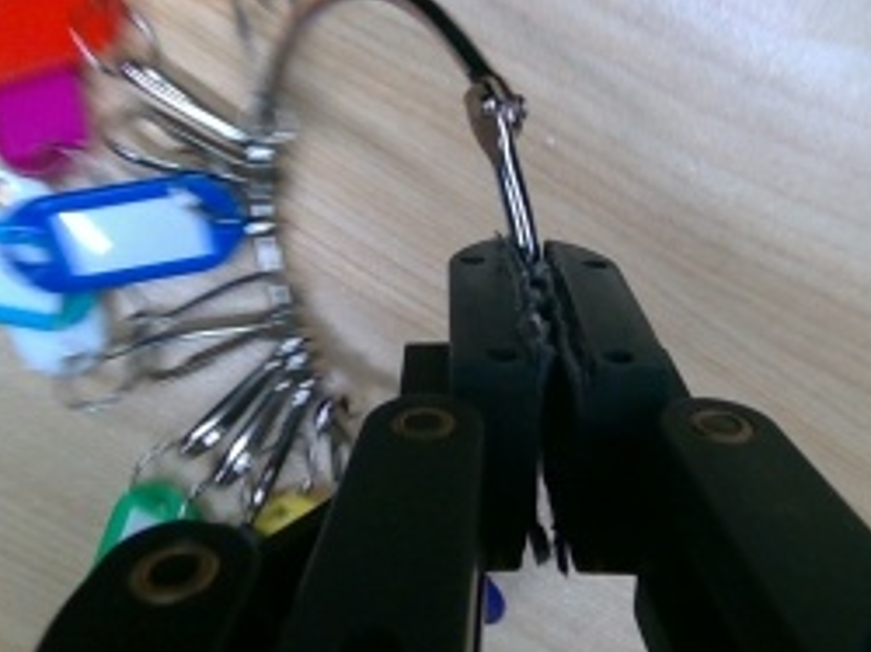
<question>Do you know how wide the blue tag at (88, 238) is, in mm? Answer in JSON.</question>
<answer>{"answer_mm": 20}</answer>
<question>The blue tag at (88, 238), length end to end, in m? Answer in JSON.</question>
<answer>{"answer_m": 0.052}</answer>
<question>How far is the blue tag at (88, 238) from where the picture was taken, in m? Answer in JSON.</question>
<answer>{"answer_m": 0.163}</answer>
